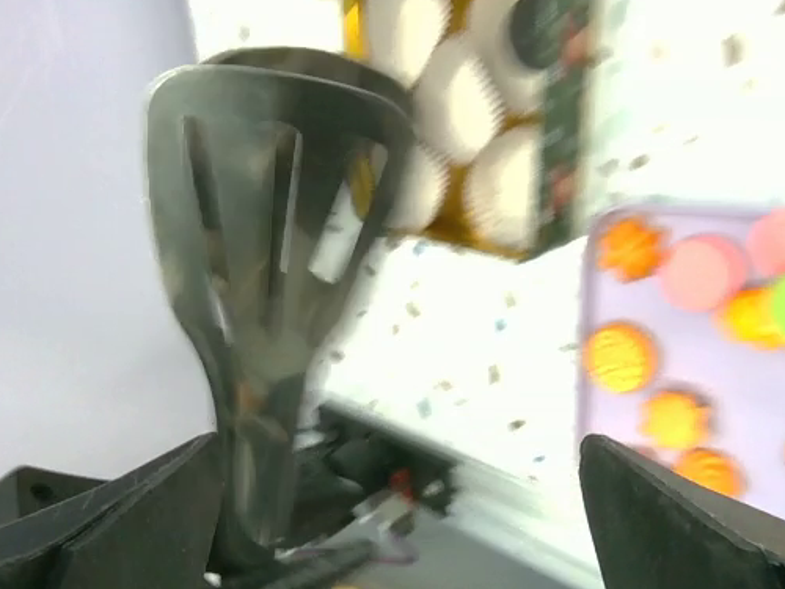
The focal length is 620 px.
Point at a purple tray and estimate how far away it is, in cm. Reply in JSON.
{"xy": [765, 396], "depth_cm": 36.7}
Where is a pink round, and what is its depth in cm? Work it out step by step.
Location: (702, 272)
Edge pixels: (671, 302), (731, 242)
Apparent span = √((731 - 671)² + (302 - 242)²) = 85 px
Real span ≈ 5.1 cm
Distance = focal length · real span / apparent span = 620 · 5.1 / 85 = 37.2 cm
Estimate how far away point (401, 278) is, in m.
0.557
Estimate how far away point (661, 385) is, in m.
0.412
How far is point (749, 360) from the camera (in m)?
0.366
